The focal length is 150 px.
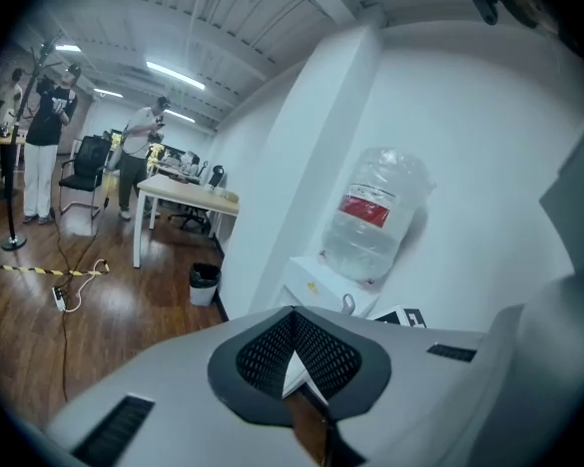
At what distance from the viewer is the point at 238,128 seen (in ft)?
8.113

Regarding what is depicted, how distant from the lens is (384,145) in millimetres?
604

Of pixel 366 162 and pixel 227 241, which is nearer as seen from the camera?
pixel 366 162

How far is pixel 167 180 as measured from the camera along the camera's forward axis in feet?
4.662

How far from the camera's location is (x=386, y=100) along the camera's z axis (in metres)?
0.588

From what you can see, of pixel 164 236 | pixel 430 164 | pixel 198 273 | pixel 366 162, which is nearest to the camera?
pixel 366 162

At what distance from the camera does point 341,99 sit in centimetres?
57.6

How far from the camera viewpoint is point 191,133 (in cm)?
379.4

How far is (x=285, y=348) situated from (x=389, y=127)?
3.080ft

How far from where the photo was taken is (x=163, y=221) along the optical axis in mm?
2098

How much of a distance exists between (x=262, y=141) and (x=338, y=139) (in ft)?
4.198

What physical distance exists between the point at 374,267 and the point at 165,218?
3.082 m

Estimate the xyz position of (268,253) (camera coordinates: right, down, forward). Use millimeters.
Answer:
(-118, 101, 733)

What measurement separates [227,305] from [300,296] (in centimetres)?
82.8

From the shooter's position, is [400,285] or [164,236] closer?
[400,285]

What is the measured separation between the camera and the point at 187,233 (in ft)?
7.001

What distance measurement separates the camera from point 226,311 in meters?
1.041

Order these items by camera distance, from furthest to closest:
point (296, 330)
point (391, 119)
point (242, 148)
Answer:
1. point (242, 148)
2. point (391, 119)
3. point (296, 330)

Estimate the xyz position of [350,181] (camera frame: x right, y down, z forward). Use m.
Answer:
(0.202, -0.180, 0.479)

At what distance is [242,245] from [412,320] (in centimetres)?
93.0

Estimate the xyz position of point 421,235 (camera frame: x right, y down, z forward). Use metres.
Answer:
(0.500, 0.012, 0.472)

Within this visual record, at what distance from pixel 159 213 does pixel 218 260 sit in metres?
1.722

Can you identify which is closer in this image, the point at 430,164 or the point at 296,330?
the point at 296,330
